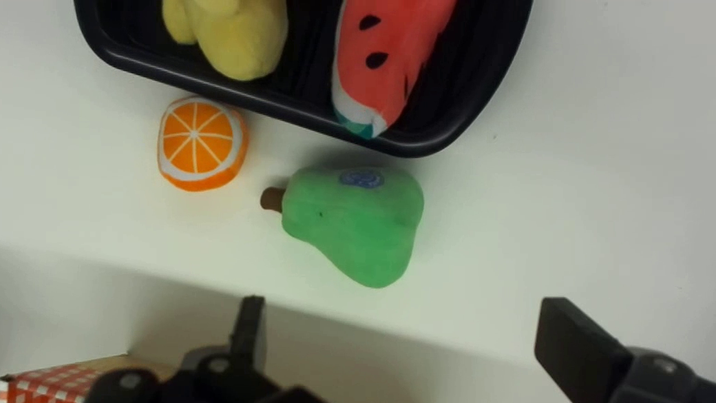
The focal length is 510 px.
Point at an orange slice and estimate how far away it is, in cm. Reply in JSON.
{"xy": [199, 145], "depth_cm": 28.9}
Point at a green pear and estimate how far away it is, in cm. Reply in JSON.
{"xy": [361, 220], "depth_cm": 26.7}
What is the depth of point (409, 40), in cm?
25.4
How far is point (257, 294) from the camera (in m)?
0.343
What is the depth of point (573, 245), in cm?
31.1
